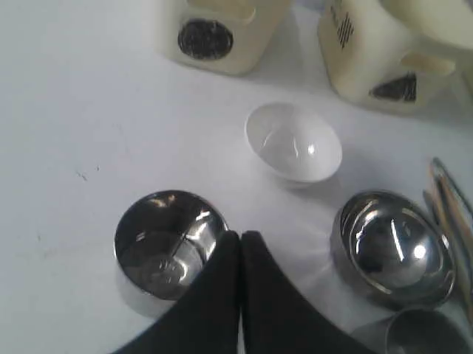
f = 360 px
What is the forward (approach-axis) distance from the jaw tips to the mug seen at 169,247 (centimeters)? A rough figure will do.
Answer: 17
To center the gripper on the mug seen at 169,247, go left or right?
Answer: left
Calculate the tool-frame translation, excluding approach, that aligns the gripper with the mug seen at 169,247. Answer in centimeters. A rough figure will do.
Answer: left: 6, down: 11
